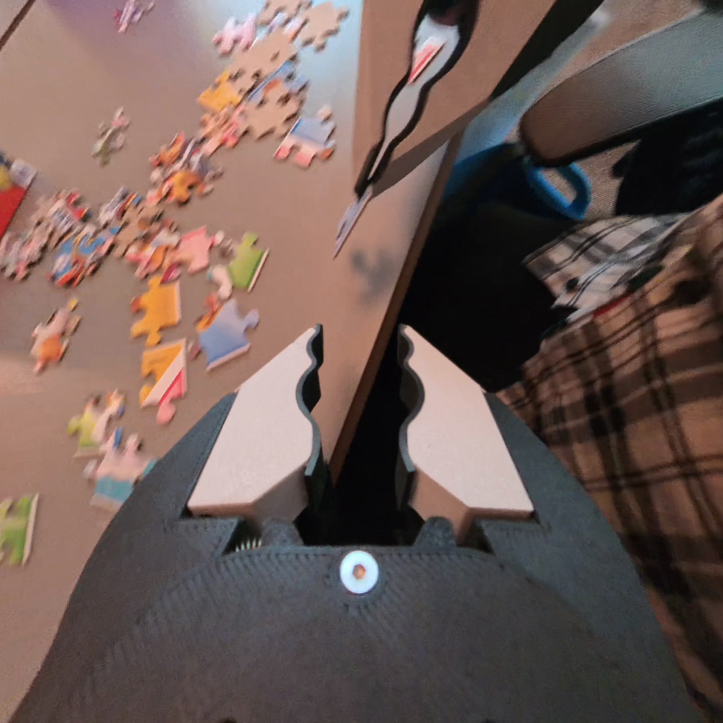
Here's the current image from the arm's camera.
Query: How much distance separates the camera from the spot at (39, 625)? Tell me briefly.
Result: It's about 0.176 metres away.
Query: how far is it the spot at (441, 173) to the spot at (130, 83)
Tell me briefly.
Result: That's roughly 0.327 metres.
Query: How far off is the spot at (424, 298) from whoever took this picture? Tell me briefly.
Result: That's 0.310 metres.
